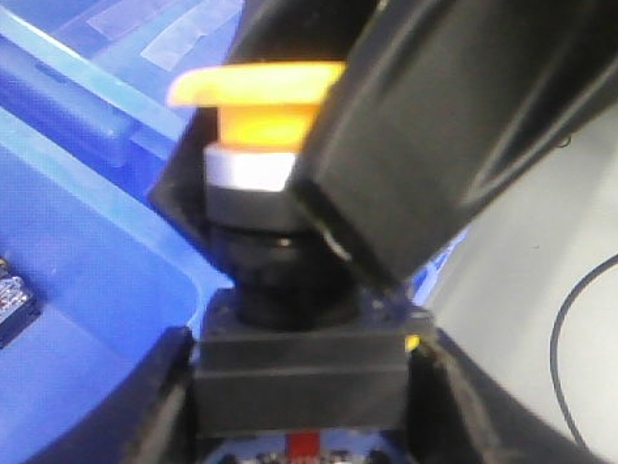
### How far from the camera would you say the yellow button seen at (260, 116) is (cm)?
The depth is 8.9cm.

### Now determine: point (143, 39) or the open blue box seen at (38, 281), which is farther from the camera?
Point (143, 39), it's more distant.

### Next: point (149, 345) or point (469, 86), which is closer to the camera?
Point (469, 86) is nearer the lens.

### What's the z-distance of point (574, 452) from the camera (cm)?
Looks like 7.5cm.

